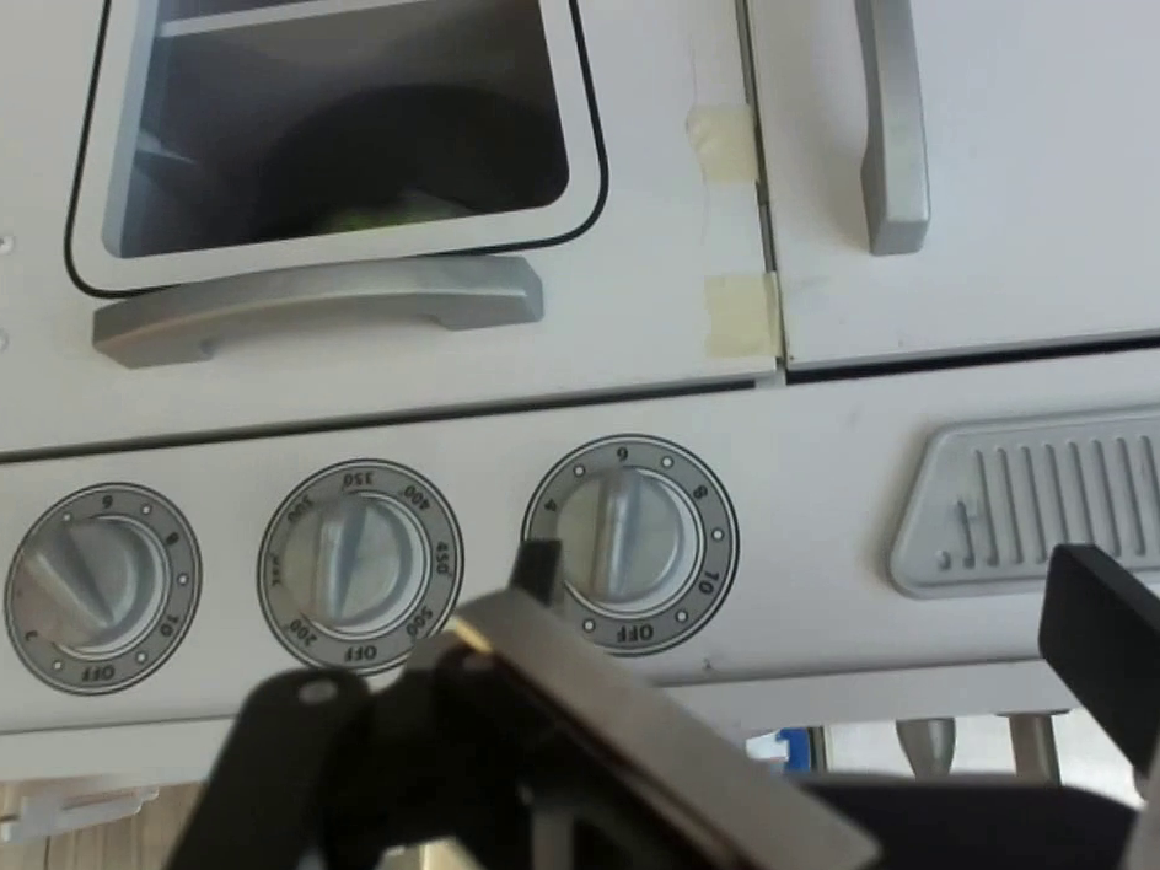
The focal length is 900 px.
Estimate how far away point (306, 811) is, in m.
0.082
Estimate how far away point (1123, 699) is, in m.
0.138
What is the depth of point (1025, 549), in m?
0.221
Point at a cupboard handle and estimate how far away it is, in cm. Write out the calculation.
Pixel: (166, 327)
Edge pixels: (93, 333), (540, 280)
Span in pixels = √((540 − 93)² + (333 − 280)²) = 450 px
Real span ≈ 12.0 cm
Depth = focal length × real span ÷ span in pixels = 900 × 12.0 ÷ 450 = 24.0 cm
